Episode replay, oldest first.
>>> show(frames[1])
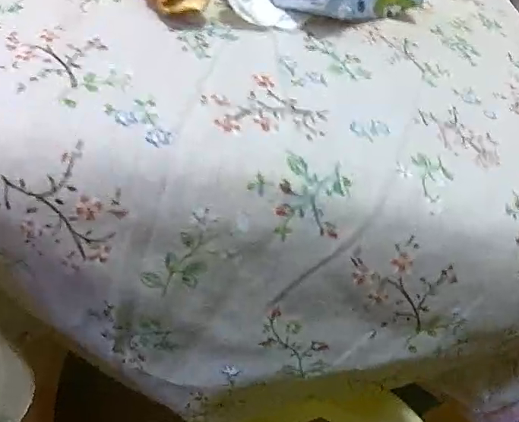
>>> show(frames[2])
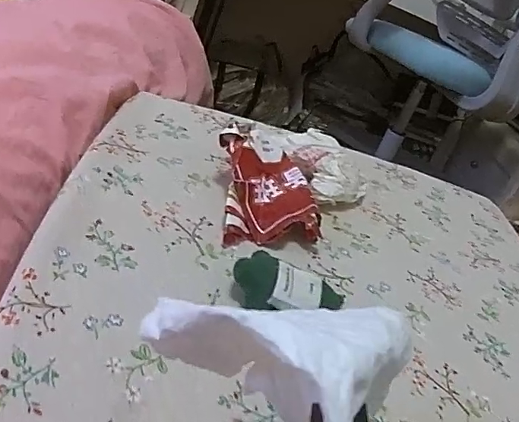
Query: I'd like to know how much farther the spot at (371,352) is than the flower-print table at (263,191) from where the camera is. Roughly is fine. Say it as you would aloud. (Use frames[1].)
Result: two inches
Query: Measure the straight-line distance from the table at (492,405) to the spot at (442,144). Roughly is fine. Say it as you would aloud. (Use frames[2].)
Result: fifty inches
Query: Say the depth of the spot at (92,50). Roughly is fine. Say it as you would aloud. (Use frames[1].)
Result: eight inches
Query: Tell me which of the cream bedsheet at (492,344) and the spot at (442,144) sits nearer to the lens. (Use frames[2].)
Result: the cream bedsheet at (492,344)
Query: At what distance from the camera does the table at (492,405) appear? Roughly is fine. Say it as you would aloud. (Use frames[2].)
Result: eleven inches
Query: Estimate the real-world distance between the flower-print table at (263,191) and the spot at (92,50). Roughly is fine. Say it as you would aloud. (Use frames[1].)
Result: five inches
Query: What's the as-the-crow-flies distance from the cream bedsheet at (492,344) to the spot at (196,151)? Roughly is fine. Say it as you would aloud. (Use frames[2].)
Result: thirteen inches
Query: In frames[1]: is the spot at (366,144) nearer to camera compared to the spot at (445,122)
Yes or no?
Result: yes
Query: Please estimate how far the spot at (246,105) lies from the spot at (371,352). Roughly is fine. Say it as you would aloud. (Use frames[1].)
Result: six inches
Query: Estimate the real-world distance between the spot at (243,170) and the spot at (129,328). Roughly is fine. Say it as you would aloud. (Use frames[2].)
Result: seven inches
